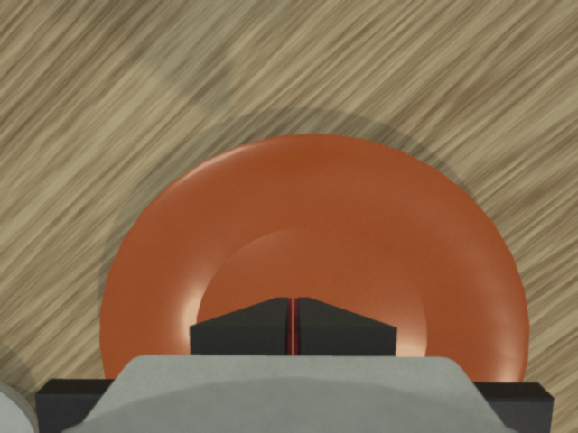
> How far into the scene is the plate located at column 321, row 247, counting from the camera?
20.9 centimeters
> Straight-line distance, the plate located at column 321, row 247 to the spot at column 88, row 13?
16.1 centimeters
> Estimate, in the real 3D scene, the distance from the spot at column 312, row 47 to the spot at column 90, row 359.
20.6 centimeters
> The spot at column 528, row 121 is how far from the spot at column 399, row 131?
6.2 centimeters
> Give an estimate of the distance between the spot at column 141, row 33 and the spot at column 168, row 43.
1.4 centimeters
